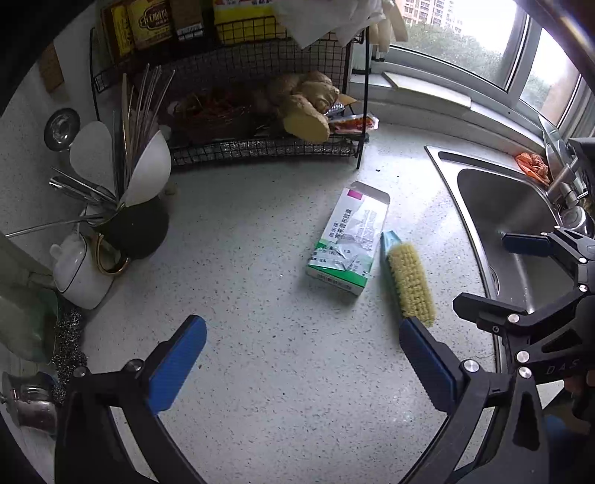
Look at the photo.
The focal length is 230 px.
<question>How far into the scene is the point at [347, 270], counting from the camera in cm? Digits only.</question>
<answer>19.4</answer>
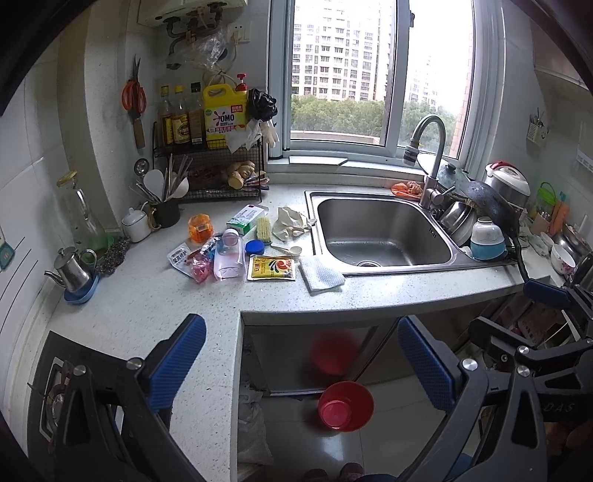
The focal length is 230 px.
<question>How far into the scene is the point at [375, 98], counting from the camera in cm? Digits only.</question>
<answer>69.0</answer>
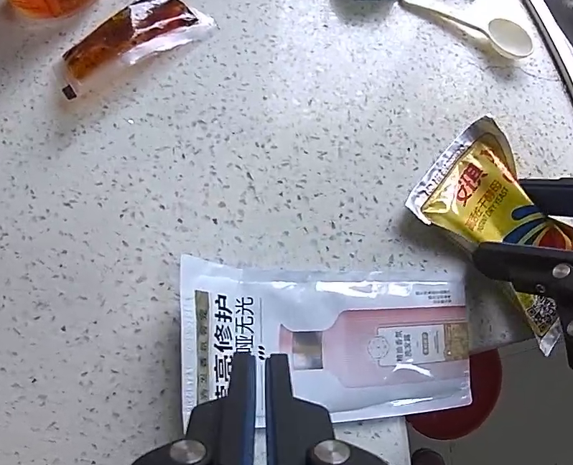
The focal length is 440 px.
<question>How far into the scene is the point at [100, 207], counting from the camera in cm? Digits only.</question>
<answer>16.1</answer>
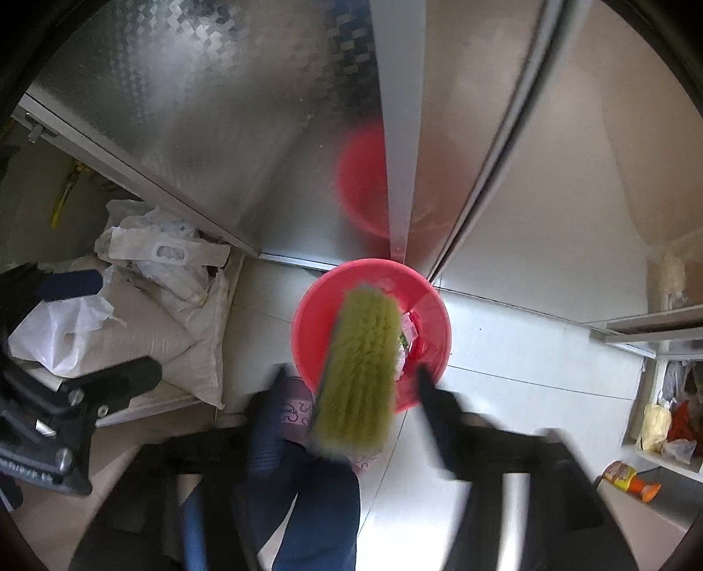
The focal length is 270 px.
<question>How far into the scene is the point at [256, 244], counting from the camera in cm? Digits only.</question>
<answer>45.4</answer>
